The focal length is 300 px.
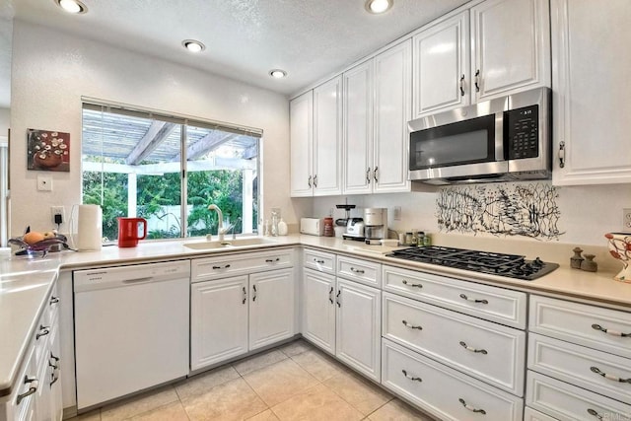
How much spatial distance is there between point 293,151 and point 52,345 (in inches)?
98.5

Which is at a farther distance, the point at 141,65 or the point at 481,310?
the point at 141,65

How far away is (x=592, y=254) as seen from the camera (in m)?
1.56

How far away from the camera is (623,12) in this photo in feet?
4.29

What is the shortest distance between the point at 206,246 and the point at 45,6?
1926 millimetres

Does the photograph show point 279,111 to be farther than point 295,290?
Yes

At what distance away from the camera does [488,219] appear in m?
2.03

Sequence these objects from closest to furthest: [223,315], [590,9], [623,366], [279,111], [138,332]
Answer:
[623,366] < [590,9] < [138,332] < [223,315] < [279,111]

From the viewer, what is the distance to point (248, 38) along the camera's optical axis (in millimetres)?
2201

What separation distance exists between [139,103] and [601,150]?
3014mm

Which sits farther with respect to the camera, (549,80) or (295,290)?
(295,290)

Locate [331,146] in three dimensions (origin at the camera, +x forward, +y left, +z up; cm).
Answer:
(280, -15, 60)

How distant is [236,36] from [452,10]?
1470mm

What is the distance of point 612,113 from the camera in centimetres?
134

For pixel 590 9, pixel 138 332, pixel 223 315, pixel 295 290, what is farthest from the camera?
pixel 295 290

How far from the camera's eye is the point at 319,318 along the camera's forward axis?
2.44 meters

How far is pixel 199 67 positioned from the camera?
2676 mm

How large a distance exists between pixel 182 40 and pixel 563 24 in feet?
7.74

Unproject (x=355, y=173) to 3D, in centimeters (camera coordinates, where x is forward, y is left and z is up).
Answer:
(257, -34, 32)

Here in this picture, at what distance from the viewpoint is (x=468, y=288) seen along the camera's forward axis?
4.90 feet

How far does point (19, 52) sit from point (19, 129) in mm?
511

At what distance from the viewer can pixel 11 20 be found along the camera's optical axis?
1.96 meters

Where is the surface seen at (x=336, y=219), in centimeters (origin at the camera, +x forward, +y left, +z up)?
(316, -22, -9)
